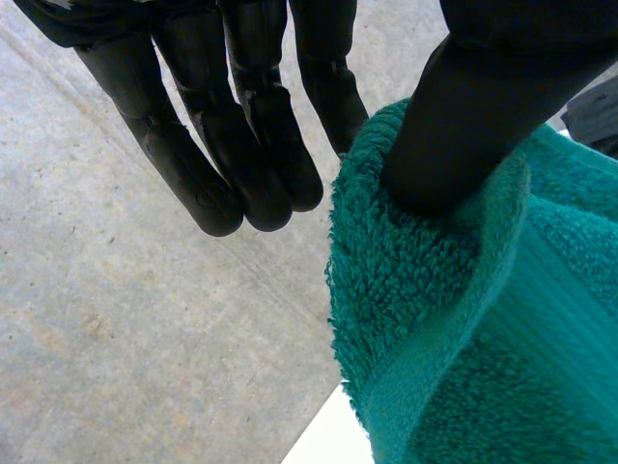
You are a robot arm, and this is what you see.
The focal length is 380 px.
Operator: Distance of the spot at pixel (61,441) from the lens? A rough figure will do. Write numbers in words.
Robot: Five hundred eighty-four millimetres.
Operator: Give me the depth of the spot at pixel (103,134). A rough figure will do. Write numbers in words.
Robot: Six hundred fifty-three millimetres.
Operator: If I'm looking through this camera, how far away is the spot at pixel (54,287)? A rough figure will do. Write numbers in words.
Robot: Six hundred three millimetres.
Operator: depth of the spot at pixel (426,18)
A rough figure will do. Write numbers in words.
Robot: Nine hundred thirty-seven millimetres.
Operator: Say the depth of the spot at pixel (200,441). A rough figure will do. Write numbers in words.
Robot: Six hundred forty-eight millimetres.
